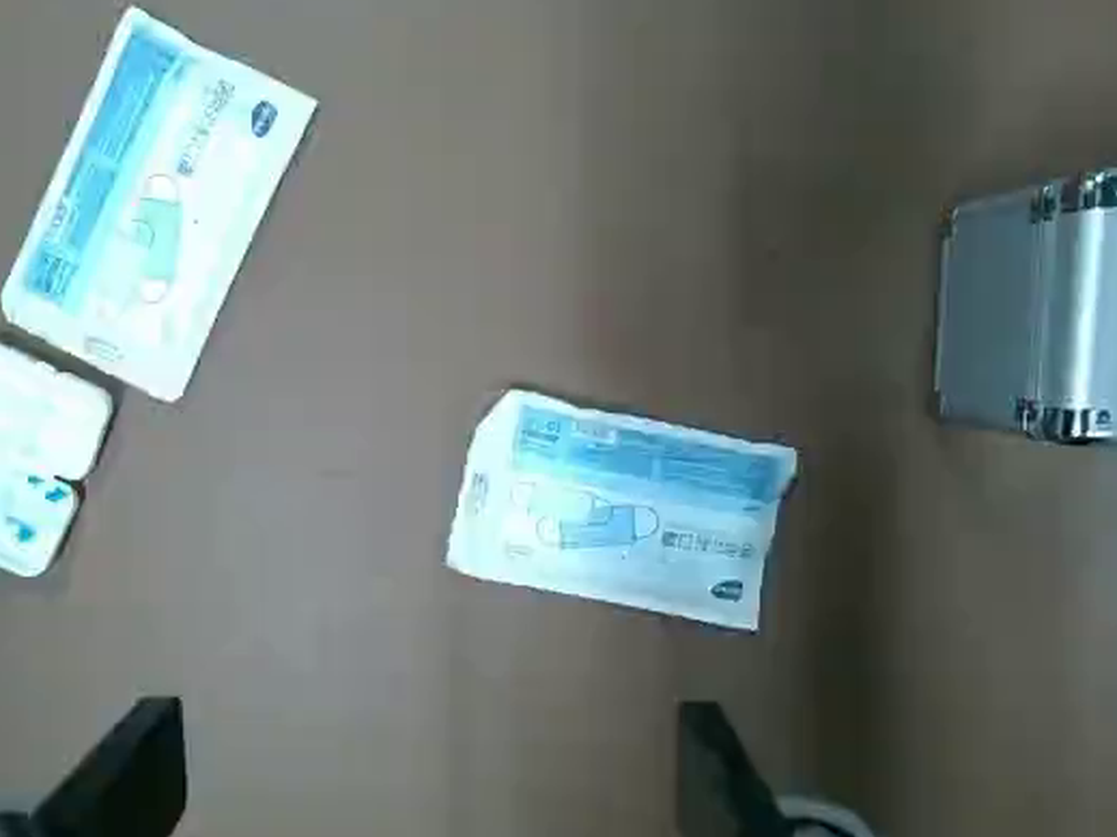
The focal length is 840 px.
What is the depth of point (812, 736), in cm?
66.3
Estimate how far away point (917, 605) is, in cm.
65.1
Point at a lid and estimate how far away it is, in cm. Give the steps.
Pixel: (33, 414)
Opposite edges: (7, 457), (48, 364)
Size in pixels = √((48 − 7)² + (457 − 364)²) = 102 px
Real size ≈ 7.8 cm
Depth = focal length × real size / size in pixels = 840 × 7.8 / 102 = 64.2 cm
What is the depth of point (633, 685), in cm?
65.6
